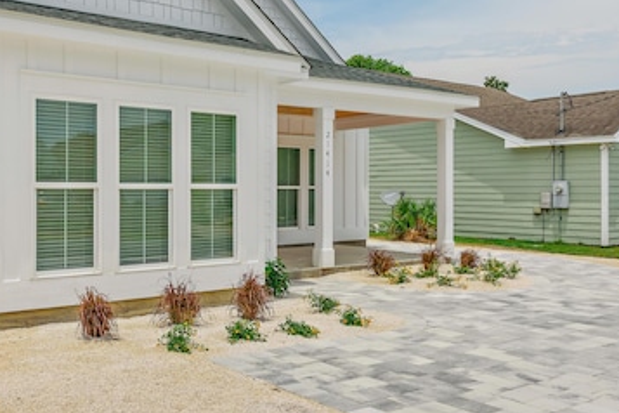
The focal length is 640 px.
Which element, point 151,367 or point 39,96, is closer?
point 151,367

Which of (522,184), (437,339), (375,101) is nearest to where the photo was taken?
(437,339)

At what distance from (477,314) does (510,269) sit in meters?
3.89

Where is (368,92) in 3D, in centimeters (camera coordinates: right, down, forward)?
(108, -211, 1196)

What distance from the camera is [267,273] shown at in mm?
9377

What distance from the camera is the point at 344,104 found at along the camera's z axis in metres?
11.9

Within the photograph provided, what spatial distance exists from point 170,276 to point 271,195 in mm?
2427

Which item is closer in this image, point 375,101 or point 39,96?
point 39,96

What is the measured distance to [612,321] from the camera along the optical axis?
840cm

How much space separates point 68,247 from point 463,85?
79.2ft

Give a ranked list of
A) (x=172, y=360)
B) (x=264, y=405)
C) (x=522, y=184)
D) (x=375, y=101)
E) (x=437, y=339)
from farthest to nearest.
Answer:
(x=522, y=184) → (x=375, y=101) → (x=437, y=339) → (x=172, y=360) → (x=264, y=405)

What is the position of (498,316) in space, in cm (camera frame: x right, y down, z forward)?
(241, 141, 850)

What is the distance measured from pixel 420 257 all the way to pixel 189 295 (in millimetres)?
7369

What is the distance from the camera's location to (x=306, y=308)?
8.72 m

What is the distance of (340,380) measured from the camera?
5538 mm

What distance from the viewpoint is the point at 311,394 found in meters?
5.15

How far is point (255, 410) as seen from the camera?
4.72 m

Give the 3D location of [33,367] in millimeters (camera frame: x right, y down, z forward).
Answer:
(-2459, 1432, 5565)

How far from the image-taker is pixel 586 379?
19.1 ft

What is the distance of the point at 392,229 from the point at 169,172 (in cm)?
1268

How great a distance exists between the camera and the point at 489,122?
789 inches

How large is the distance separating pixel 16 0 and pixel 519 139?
14.8 metres
